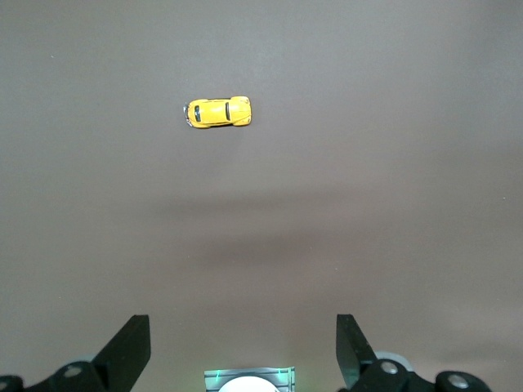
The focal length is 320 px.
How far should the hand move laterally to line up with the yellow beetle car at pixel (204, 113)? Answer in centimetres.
That's 8.7 centimetres to the left.
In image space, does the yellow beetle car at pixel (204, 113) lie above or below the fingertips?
In the 2D image, the yellow beetle car at pixel (204, 113) is above the fingertips.
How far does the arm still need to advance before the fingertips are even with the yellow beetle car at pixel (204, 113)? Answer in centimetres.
36.8 centimetres more.
